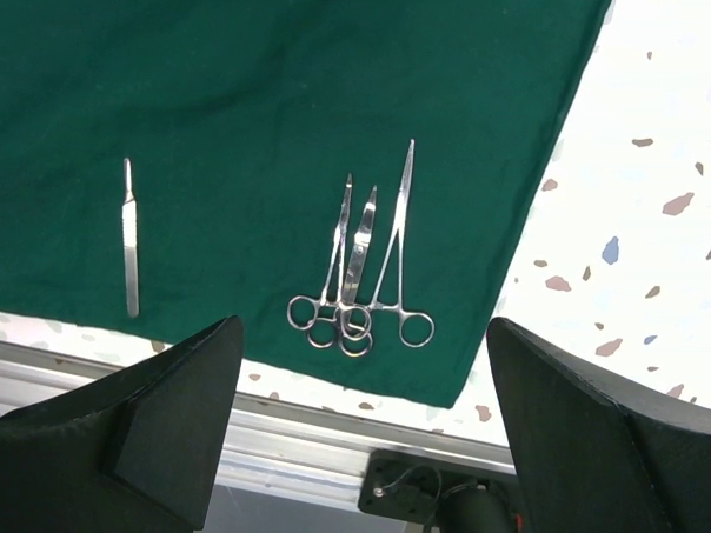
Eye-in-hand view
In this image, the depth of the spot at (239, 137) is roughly 319 mm.
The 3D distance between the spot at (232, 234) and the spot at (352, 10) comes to 172 mm.
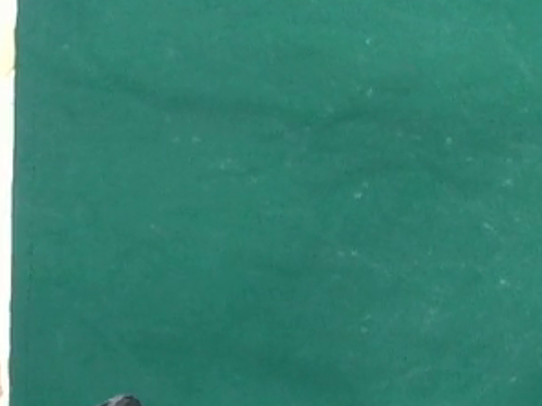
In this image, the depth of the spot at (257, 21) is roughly 256 mm.
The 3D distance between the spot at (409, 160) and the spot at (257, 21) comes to 70 mm.
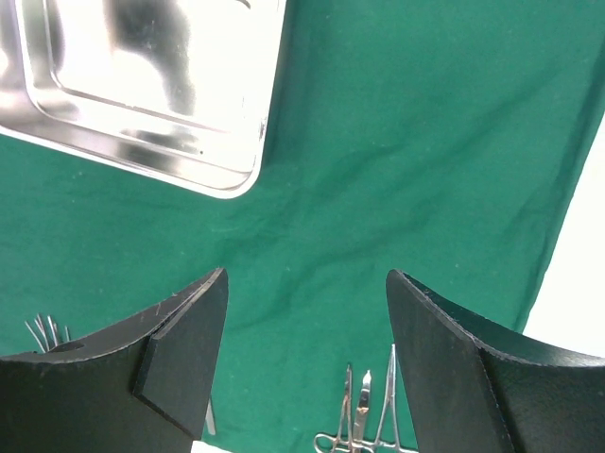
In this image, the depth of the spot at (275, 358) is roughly 364 mm.
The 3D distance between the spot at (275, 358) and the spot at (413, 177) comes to 219 mm.
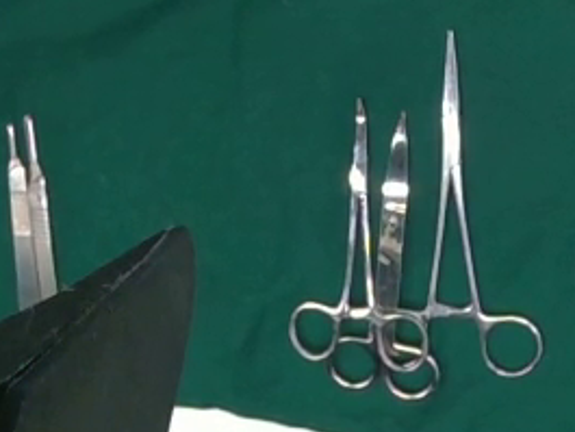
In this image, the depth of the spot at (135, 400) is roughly 121 mm.
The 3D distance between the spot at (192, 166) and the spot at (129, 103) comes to 40 mm.
